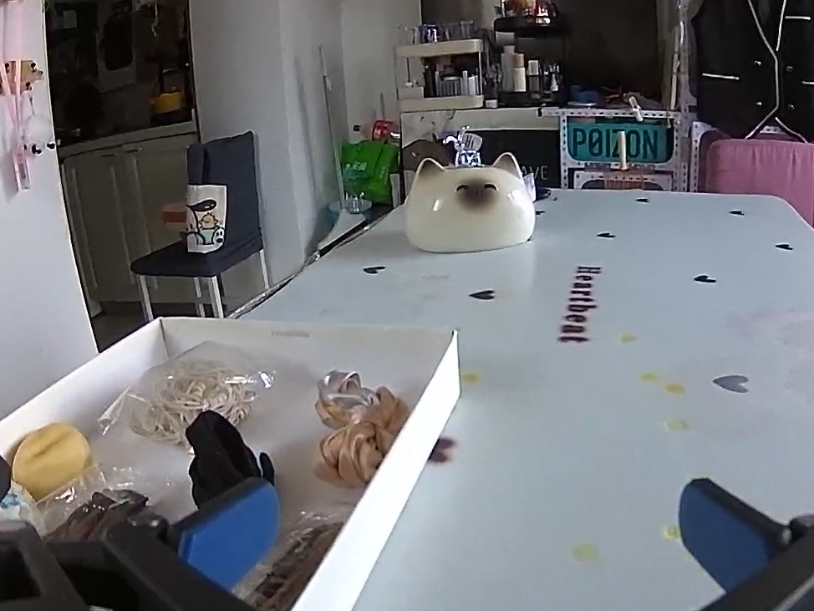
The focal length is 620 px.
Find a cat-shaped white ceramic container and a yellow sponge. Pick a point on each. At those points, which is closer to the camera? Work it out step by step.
Cat-shaped white ceramic container: at (472, 208), depth ≈ 78.5 cm
Yellow sponge: at (50, 457), depth ≈ 31.6 cm
Depths: 31.6 < 78.5
Answer: yellow sponge
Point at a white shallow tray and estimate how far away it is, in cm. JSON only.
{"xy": [408, 358], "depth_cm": 44.1}
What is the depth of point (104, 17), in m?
2.608
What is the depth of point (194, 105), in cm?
223.2
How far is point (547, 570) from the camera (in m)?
0.287
